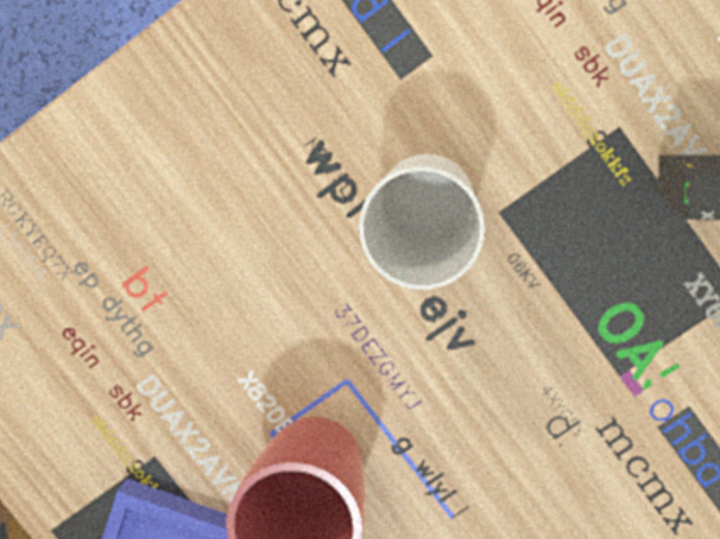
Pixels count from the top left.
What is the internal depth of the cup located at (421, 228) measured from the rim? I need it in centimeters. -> 6.7
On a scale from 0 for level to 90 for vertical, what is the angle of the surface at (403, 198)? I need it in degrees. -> 0
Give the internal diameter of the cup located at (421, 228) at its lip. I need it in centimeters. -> 5.3
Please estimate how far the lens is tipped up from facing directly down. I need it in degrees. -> 15
